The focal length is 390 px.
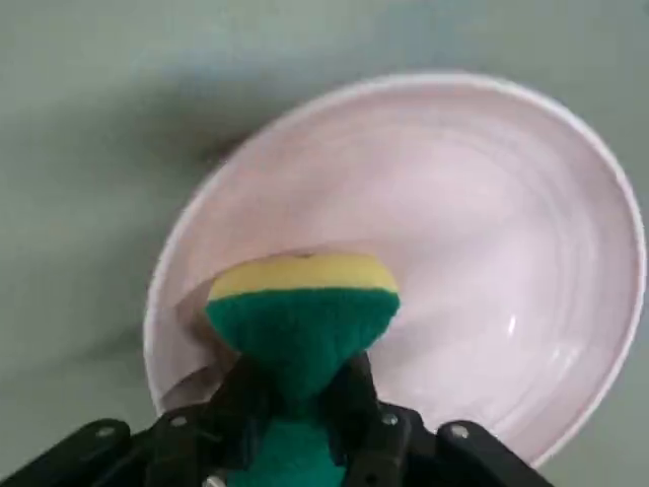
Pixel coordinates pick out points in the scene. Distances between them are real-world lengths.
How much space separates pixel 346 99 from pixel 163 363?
4.37 inches

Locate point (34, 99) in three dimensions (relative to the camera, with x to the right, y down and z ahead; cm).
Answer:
(-9.4, -4.7, 12.5)

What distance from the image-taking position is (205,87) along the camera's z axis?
0.131 m

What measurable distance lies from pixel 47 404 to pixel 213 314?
3.65 inches

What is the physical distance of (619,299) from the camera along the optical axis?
0.166 metres

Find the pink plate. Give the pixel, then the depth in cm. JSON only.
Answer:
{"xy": [488, 232], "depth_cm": 16.4}

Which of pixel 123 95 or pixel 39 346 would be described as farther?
pixel 39 346

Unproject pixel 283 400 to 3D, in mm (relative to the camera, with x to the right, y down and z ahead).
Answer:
(-14, 50, 127)

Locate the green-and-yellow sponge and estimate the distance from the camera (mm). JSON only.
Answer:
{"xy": [310, 310], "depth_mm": 129}

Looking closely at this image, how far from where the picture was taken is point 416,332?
0.574ft

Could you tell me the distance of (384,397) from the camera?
0.183 metres

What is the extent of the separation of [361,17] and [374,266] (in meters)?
0.087

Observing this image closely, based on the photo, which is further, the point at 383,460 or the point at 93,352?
the point at 93,352

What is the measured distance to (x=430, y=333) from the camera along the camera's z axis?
0.176 metres

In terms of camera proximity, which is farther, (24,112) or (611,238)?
(611,238)

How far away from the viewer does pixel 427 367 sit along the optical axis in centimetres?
18.2

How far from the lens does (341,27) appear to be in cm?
13.2

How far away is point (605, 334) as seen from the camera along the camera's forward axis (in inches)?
6.78

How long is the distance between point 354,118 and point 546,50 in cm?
8.0
